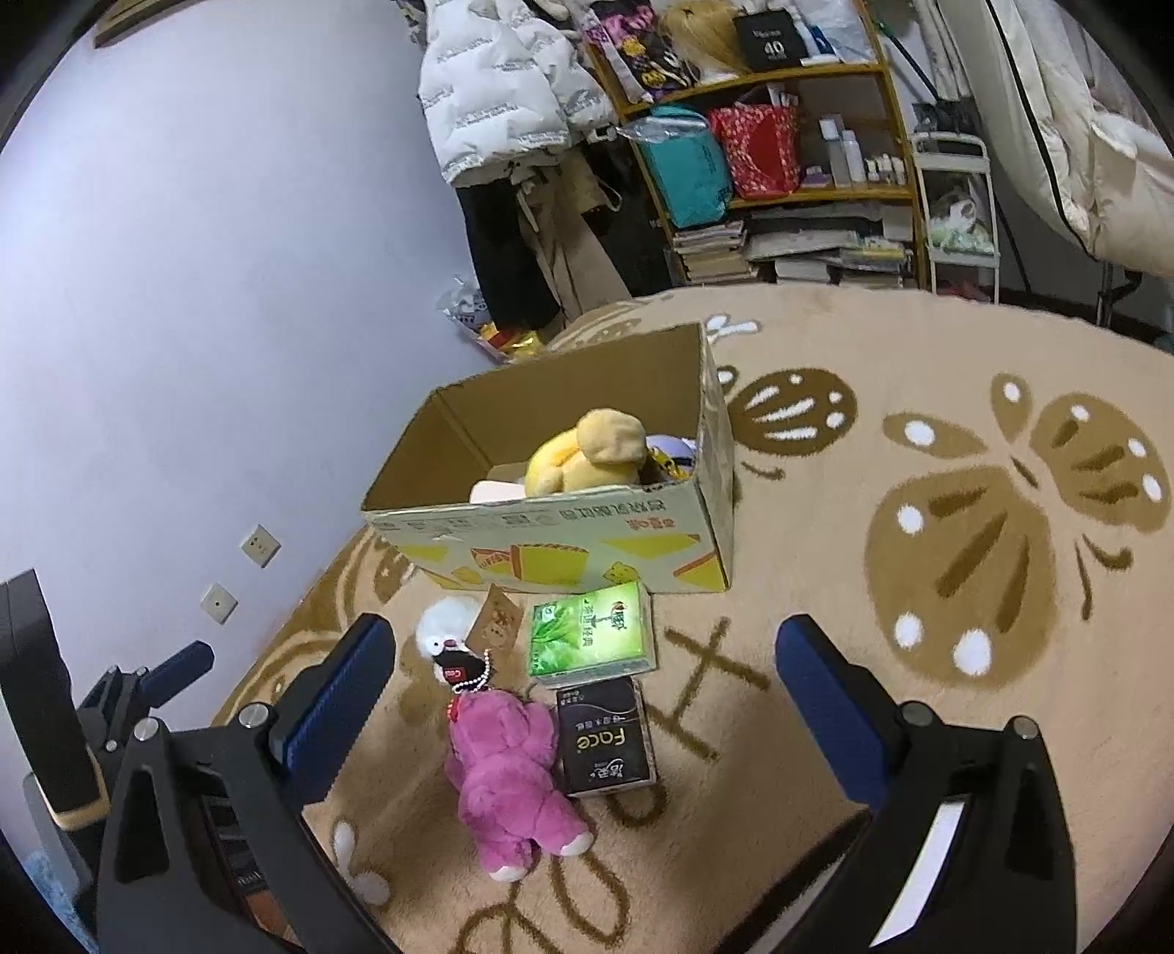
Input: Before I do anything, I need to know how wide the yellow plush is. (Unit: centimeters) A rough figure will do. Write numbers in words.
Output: Four centimetres.
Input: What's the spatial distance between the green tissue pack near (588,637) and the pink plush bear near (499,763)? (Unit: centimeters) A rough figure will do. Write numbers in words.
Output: Nine centimetres.
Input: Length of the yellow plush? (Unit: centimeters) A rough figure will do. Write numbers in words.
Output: Six centimetres.
